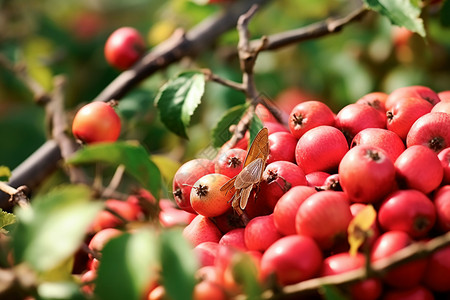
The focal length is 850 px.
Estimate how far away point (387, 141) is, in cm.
28.4
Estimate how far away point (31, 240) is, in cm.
24.0
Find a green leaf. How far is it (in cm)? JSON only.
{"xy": [124, 158], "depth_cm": 26.7}
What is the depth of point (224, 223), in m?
0.290
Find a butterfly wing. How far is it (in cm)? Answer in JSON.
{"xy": [258, 147], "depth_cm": 28.0}
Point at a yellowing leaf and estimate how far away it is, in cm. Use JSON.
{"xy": [360, 228], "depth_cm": 24.5}
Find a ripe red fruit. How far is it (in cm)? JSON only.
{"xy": [290, 260], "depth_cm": 24.7}
